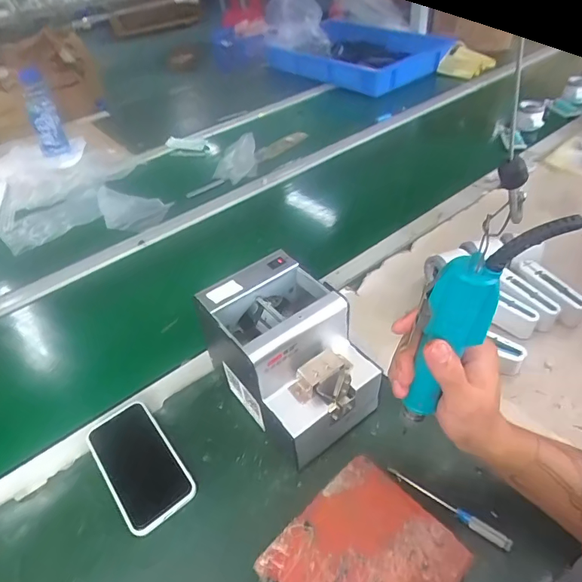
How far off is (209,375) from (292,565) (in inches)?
10.12

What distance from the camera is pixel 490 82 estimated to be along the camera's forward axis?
1408mm

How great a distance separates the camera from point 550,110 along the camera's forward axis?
108.6 cm

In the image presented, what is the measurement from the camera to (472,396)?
1.102ft

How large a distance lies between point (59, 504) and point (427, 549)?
0.381 metres

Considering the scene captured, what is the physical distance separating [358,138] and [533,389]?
2.618 ft

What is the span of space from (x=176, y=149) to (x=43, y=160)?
340mm

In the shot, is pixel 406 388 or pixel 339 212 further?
pixel 339 212

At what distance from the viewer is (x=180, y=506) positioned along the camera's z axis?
0.447m

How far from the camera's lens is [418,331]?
1.123 feet

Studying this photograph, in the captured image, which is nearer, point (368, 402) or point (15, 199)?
point (368, 402)

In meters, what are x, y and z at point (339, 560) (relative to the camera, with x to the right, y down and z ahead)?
(0.042, 0.235, 0.373)

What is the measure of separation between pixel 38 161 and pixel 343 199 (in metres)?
0.822

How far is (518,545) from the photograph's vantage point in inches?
16.00

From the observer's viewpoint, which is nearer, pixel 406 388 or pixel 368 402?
pixel 406 388

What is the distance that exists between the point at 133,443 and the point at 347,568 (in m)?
0.272

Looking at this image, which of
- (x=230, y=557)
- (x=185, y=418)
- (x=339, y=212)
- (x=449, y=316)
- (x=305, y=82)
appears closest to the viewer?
(x=449, y=316)

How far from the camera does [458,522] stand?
0.423 meters

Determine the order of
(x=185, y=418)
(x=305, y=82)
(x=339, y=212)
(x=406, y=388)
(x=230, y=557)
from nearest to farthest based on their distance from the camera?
(x=406, y=388) → (x=230, y=557) → (x=185, y=418) → (x=339, y=212) → (x=305, y=82)

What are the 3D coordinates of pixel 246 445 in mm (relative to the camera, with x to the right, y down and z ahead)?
(-52, 180, 498)

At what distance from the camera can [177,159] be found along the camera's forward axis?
3.373 feet

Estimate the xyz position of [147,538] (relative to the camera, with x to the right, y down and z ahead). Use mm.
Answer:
(-144, 249, 430)

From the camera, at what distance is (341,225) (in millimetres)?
1412
